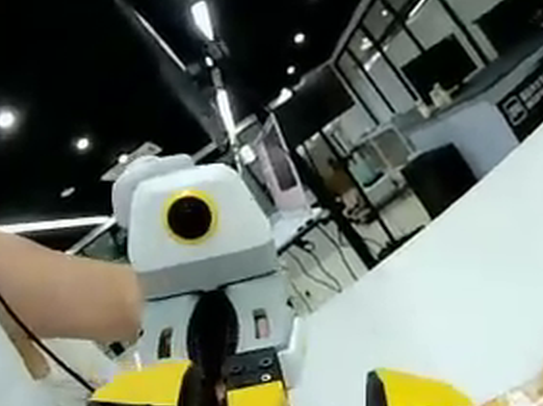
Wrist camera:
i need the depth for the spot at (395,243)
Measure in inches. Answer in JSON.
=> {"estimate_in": 119.4}
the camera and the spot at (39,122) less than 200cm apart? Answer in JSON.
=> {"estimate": false}
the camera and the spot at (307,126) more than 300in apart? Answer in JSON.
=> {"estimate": false}
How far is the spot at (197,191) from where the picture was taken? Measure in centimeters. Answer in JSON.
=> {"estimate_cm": 19.8}
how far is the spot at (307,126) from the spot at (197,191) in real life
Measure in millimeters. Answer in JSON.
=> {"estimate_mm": 2869}
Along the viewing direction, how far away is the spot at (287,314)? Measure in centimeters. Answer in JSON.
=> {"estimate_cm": 18.3}
